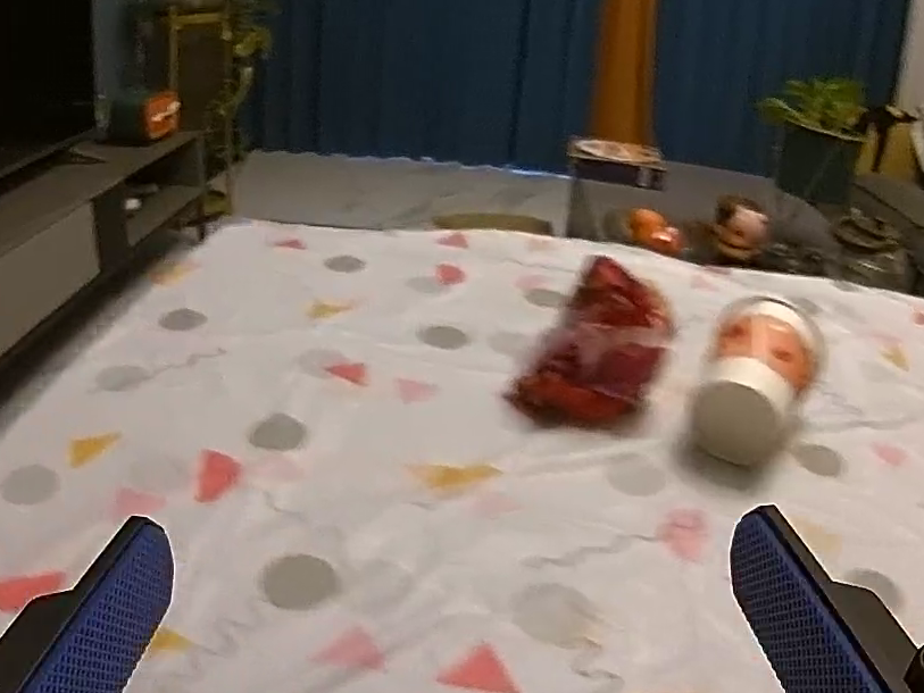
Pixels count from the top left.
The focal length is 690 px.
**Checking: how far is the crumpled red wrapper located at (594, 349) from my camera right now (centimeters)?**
~36 centimeters

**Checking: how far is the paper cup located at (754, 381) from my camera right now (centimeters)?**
~33 centimeters

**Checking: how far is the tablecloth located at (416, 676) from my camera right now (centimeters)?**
~23 centimeters

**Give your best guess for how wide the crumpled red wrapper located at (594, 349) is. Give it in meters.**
~0.06 meters

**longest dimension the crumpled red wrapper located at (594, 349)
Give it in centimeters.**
~9 centimeters

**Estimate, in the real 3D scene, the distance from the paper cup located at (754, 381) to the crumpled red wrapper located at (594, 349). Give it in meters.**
~0.09 meters

